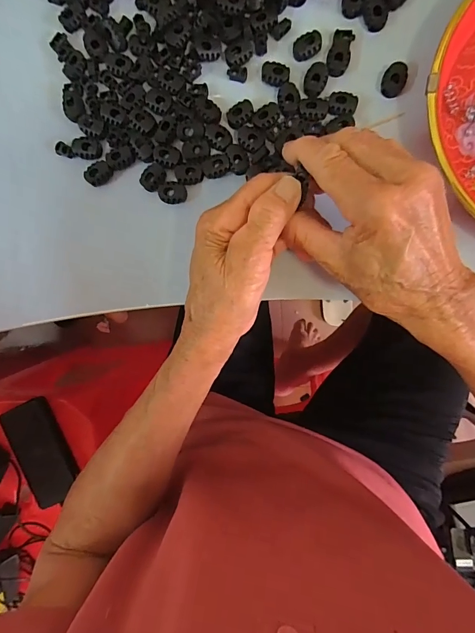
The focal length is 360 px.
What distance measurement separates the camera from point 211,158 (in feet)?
0.919

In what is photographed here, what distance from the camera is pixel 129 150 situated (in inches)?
11.23

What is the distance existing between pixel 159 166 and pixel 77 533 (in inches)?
11.26

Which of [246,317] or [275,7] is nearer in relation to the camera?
[246,317]

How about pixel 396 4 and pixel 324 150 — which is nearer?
pixel 324 150

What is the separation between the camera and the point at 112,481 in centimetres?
26.9

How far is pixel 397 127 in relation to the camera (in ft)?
0.893

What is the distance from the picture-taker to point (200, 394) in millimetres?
264

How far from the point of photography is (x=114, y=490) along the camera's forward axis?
0.269 meters

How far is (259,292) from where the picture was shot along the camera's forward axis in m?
0.225

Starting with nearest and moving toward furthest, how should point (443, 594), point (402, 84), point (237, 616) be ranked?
point (237, 616)
point (443, 594)
point (402, 84)

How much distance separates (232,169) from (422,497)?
0.399 m

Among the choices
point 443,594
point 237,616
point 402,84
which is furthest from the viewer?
point 402,84

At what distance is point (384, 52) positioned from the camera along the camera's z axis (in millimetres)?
273

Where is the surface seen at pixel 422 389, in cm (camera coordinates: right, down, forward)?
(20.6, 8.1, 40.4)

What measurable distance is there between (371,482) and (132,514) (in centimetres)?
23.3

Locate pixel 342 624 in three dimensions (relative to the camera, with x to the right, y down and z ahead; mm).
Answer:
(53, 155, 182)

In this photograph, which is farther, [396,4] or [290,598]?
[396,4]

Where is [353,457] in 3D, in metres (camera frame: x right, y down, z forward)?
(0.123, 0.150, 0.384)

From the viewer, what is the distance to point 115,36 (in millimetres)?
280

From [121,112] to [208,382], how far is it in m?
0.221

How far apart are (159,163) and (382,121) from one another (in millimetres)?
172

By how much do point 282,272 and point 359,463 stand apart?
0.776 ft
